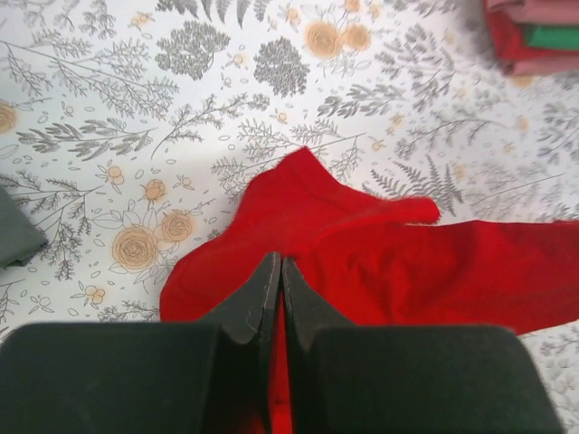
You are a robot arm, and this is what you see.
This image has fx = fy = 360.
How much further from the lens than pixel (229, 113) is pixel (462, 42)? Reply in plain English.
Estimated 7.4cm.
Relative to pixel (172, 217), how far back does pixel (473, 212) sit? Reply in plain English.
Just about 7.9cm.
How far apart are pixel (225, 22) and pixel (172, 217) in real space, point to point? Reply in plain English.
Around 20.4cm.
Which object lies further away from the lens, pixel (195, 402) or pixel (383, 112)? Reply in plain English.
Farther: pixel (383, 112)
